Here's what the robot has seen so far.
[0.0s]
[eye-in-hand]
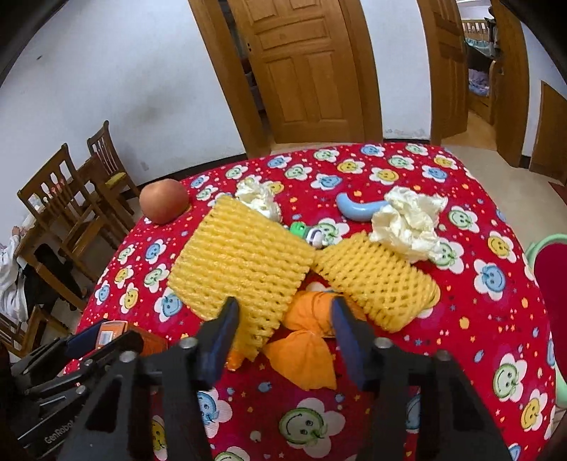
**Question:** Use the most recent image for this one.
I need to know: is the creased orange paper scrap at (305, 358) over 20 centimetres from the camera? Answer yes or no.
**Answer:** No.

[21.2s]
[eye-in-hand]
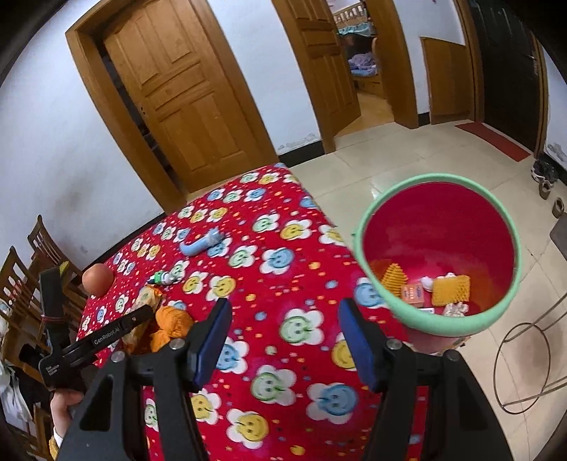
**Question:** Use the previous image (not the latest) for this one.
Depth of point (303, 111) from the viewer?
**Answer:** 144.0 centimetres.

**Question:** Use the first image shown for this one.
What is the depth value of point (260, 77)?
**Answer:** 130.9 centimetres.

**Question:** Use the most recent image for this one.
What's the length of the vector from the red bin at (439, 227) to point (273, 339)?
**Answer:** 33.9 centimetres.

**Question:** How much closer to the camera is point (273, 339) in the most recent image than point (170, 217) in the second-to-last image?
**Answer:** 10.2 centimetres.

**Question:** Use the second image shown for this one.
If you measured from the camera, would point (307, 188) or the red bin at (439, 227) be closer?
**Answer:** The red bin at (439, 227).

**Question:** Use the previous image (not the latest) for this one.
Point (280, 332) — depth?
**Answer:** 13.9 centimetres.

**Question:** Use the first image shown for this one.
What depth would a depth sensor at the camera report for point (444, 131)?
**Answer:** 126.0 centimetres.

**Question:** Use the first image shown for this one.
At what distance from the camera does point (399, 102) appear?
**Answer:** 97.6 centimetres.

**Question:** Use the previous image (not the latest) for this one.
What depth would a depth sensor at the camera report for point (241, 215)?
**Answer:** 14.3 centimetres.

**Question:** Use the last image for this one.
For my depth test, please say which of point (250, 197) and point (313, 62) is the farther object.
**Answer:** Point (313, 62).

